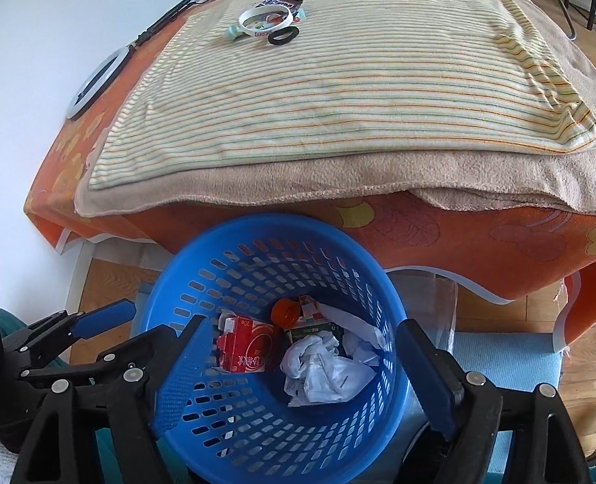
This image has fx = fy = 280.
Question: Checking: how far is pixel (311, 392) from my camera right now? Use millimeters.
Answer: Looks like 346 mm.

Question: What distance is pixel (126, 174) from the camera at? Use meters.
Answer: Estimated at 0.247 m.

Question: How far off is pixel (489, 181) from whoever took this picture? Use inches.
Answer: 5.5 in, roughly.

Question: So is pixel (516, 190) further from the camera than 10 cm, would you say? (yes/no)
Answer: Yes

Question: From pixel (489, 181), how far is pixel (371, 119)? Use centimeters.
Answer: It comes to 9.0 cm.

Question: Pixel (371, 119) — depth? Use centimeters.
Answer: About 17.6 cm from the camera.

